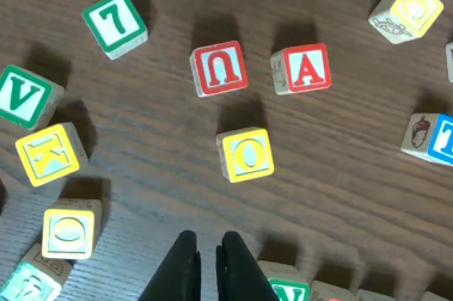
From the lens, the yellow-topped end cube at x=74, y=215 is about twenty-three centimetres away.
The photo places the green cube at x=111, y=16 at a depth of twenty-four centimetres.
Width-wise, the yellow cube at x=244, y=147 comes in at three centimetres.
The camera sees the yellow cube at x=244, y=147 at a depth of twenty-five centimetres.
